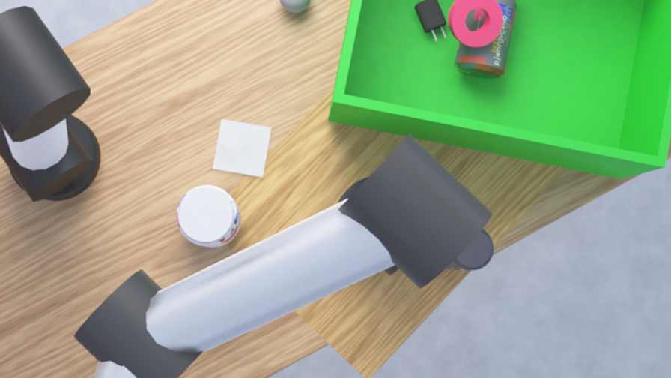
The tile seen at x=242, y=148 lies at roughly 1.4 meters from the camera.
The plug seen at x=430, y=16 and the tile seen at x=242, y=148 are 0.3 meters apart.
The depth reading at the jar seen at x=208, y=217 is 1.3 meters.
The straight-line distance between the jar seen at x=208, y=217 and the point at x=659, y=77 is 0.6 meters.
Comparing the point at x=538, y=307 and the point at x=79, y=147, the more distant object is the point at x=538, y=307.
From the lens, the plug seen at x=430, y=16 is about 1.4 meters away.
